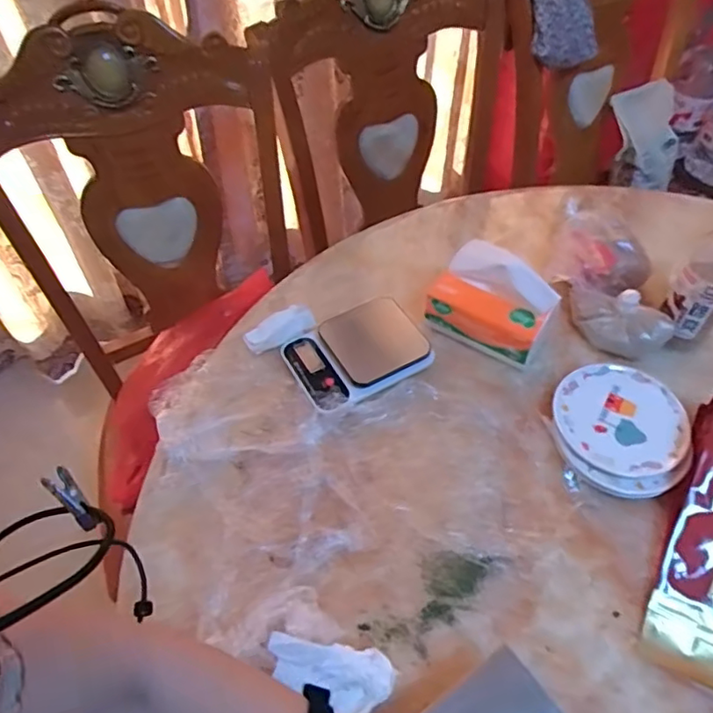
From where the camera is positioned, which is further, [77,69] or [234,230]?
[234,230]

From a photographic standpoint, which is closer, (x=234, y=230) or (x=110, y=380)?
(x=110, y=380)

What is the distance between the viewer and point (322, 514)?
687 mm

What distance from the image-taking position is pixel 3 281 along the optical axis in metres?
1.366

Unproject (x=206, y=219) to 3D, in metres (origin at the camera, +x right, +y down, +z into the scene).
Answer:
(-0.266, -0.244, 1.047)

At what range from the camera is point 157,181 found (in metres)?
0.980

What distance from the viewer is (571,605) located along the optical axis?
62.1 cm

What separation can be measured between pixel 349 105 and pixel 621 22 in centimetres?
63.2

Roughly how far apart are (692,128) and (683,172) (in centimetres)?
12.2

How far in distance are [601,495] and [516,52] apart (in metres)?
0.941

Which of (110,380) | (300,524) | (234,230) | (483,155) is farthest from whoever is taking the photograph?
(234,230)

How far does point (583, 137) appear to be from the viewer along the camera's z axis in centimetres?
136.3

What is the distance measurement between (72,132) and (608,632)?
93.8 centimetres

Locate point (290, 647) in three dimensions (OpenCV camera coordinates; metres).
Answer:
(-0.064, 0.279, 0.565)

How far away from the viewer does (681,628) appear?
598 mm

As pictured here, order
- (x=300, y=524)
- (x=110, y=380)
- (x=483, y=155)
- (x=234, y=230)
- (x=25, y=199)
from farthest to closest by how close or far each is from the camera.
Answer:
(x=234, y=230), (x=483, y=155), (x=25, y=199), (x=110, y=380), (x=300, y=524)

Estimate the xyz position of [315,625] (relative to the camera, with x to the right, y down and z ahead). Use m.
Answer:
(-0.041, 0.269, 0.589)

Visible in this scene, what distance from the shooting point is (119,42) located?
81.2 cm

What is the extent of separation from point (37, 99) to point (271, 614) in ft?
2.434

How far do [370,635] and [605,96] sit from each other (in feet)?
3.938

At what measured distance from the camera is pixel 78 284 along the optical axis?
1476 millimetres

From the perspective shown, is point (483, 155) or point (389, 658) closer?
point (389, 658)

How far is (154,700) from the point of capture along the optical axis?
363 mm
